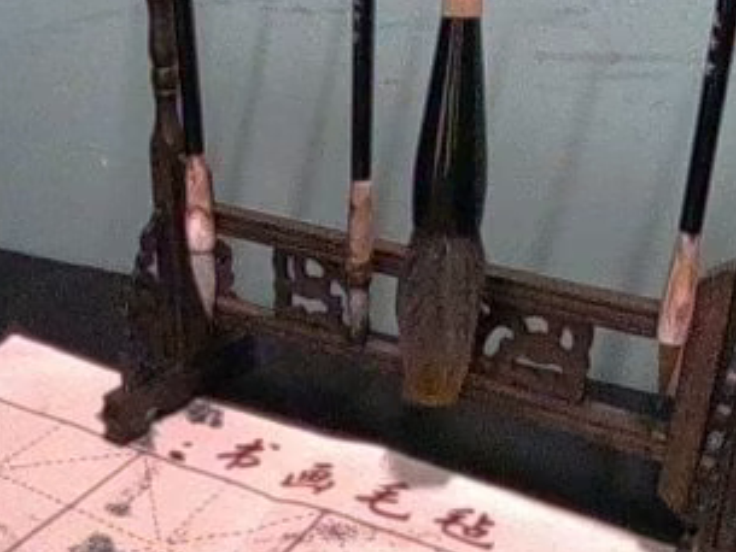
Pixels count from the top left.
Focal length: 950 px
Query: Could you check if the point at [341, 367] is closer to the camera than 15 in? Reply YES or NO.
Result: NO
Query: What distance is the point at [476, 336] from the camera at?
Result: 14.6 in
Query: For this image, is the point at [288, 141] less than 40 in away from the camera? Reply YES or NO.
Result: YES
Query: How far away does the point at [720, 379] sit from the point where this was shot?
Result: 12.4 in
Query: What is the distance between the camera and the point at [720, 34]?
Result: 11.2 in
